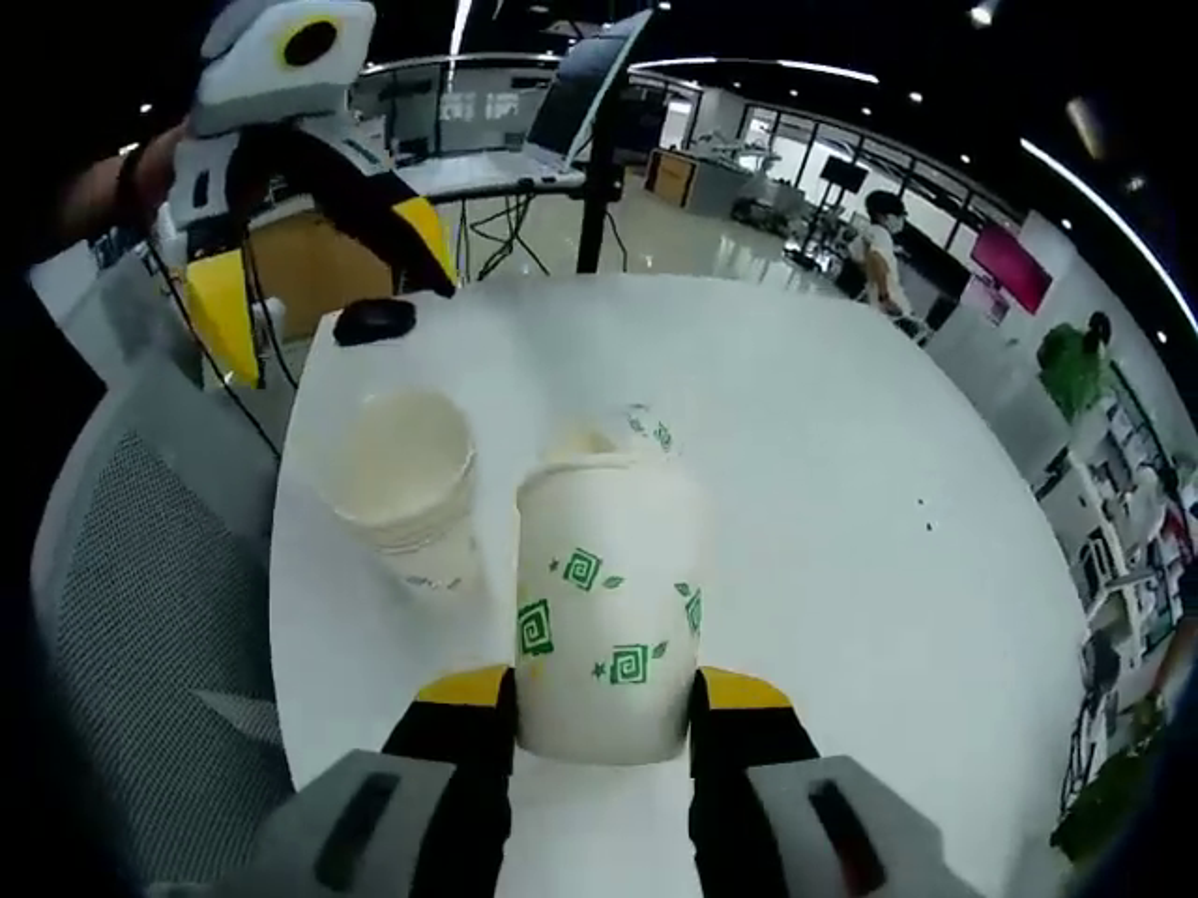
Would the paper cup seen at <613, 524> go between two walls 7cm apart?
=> Yes
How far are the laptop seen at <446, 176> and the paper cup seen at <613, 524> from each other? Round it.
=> 51cm
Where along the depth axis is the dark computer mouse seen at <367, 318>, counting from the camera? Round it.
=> 35cm
